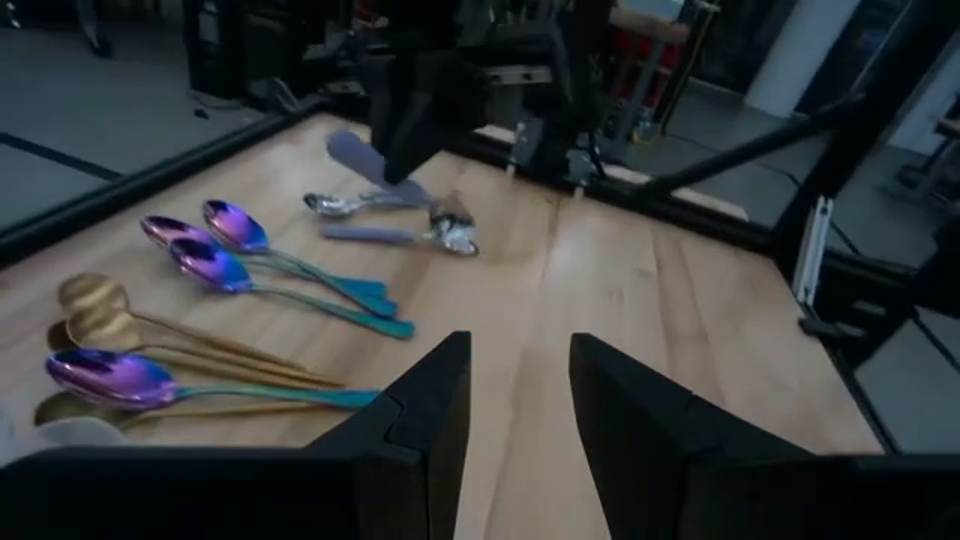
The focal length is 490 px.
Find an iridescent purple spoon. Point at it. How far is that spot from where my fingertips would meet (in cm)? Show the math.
Where the fingertips would meet: at (528, 359), depth ≈ 11.0 cm
Iridescent purple spoon: at (204, 260), depth ≈ 38.1 cm
Forward = object depth - fingertip depth = 38.1 - 11.0 = 27.1 cm
Right of the fingertips ≈ -23.0 cm
Down from the fingertips ≈ -3.0 cm
Distance = sqrt(forward^2 + right^2 + down^2) = sqrt(27.1^2 + (-23.0)^2 + (-3.0)^2) = 35.7 cm
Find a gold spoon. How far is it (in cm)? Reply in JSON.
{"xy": [92, 290], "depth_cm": 33.8}
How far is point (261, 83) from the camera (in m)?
2.735
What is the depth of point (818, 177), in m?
0.660
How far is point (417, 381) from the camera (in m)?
0.078
